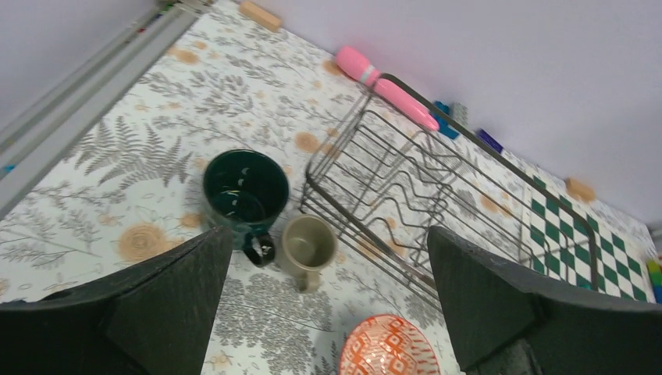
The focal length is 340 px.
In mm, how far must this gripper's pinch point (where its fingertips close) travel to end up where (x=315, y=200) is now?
305

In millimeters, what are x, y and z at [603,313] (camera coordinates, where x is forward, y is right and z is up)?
(53, 43, -19)

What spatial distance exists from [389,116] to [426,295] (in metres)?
0.33

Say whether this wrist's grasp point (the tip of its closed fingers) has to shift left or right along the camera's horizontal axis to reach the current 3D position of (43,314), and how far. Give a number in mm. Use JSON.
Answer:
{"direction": "left", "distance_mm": 44}

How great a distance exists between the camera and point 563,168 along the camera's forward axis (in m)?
0.75

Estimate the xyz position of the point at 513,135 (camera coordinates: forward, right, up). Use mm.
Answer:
(716, 388, 120)

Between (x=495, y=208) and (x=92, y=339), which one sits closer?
(x=92, y=339)

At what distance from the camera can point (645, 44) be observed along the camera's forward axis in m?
0.52

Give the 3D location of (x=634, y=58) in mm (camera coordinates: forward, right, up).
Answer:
(539, 490, 216)

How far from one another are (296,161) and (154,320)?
1.356 feet

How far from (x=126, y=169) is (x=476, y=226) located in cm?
53.0

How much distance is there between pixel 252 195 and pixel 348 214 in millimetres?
135

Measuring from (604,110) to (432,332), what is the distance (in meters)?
0.54

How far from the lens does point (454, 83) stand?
2.146 feet

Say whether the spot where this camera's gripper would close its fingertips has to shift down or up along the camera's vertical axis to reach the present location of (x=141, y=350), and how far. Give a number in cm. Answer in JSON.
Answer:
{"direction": "down", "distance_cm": 1.9}

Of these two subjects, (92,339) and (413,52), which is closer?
(92,339)

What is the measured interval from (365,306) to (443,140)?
388mm

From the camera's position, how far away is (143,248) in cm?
35.4

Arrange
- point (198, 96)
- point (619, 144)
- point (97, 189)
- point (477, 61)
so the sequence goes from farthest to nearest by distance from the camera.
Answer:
point (619, 144), point (477, 61), point (198, 96), point (97, 189)

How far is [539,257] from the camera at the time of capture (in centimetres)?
60.0

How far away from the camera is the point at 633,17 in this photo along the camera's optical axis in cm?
49.7

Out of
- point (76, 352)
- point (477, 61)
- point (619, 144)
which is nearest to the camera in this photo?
point (76, 352)

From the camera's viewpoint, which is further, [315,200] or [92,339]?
[315,200]

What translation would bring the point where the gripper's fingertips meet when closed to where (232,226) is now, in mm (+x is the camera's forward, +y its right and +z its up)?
(179, -96, -15)

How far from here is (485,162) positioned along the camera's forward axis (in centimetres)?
68.3

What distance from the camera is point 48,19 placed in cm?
39.3

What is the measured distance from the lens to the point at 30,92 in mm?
409
